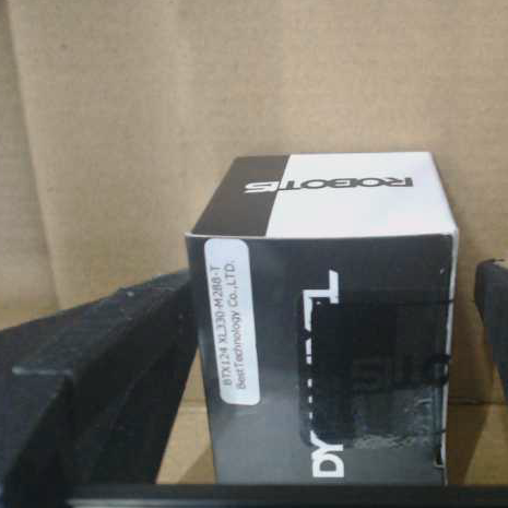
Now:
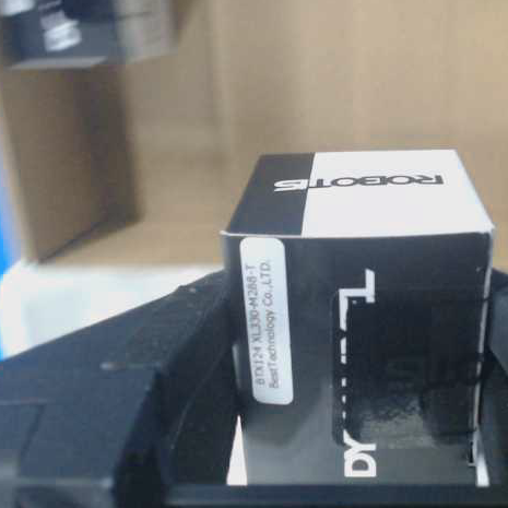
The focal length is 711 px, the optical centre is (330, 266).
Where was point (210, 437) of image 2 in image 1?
on the gripper
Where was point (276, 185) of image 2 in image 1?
moved
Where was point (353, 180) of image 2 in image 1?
moved
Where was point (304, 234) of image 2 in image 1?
moved
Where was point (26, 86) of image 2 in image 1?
out of view
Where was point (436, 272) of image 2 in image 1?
moved
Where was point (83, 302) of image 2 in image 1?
out of view
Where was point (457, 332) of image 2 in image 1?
moved
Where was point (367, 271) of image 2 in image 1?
moved
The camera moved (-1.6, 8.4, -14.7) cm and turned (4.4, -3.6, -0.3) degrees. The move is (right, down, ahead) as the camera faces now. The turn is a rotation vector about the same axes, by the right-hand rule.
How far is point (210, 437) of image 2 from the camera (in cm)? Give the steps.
In image 1: it moves with the camera, so can't triangulate
Depth by eye ≈ 12.8 cm
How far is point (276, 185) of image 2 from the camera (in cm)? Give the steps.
In image 1: it moved, so can't triangulate
Depth by eye ≈ 15.0 cm
